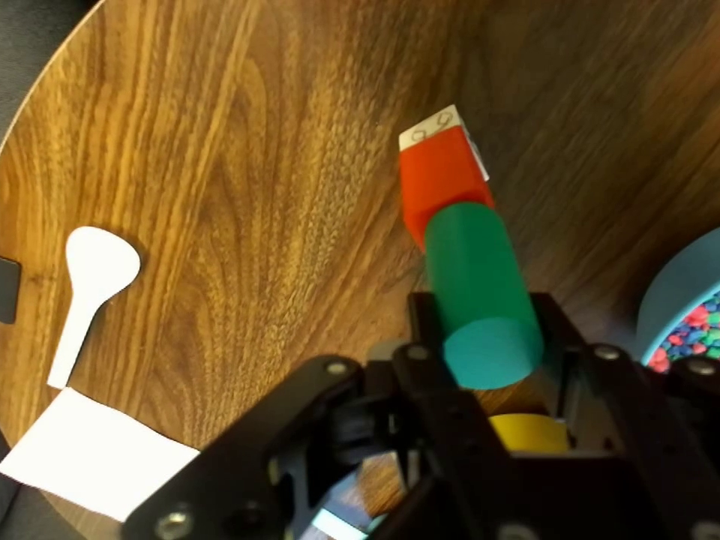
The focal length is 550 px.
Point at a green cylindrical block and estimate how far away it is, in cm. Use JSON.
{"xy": [489, 321], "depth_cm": 14.0}
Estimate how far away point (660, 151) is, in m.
0.273
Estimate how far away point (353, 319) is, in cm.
33.6
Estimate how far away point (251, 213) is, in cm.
29.3
